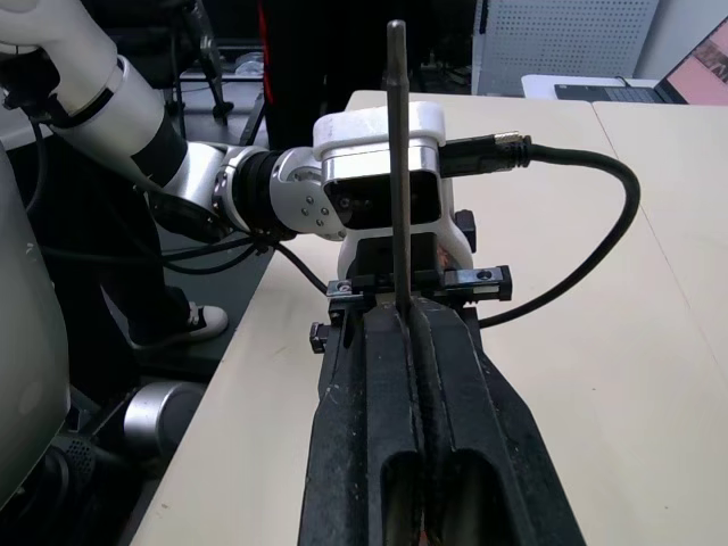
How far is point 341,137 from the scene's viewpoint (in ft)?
0.52

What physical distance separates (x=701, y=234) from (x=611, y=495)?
12.86 inches

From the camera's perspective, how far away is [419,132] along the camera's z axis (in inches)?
6.06

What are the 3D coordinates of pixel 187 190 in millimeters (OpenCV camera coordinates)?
(-126, -63, 332)

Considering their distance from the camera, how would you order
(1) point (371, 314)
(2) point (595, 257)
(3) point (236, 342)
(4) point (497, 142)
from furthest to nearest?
(3) point (236, 342)
(2) point (595, 257)
(4) point (497, 142)
(1) point (371, 314)

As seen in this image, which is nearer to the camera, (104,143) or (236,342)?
(104,143)

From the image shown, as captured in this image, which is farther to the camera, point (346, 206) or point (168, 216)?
point (168, 216)

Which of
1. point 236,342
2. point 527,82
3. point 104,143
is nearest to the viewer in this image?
point 104,143

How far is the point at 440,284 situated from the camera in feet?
0.57

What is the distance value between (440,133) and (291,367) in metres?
0.25

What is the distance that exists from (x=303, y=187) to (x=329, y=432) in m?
0.25

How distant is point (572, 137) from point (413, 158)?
577 mm

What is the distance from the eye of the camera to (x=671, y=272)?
425 mm

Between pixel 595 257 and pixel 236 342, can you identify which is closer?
pixel 595 257

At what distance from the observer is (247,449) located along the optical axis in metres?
0.31

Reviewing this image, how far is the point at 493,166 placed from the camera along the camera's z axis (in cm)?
16.1

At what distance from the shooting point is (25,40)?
0.749ft

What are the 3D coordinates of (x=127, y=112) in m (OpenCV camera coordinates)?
(-0.146, -0.104, 0.283)

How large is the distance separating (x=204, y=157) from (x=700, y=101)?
107.3cm

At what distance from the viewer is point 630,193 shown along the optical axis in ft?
0.59

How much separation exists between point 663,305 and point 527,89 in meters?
0.87

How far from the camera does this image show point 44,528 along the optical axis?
0.32 metres

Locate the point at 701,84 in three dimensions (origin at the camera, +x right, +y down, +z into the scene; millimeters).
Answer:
(742, -411, 953)
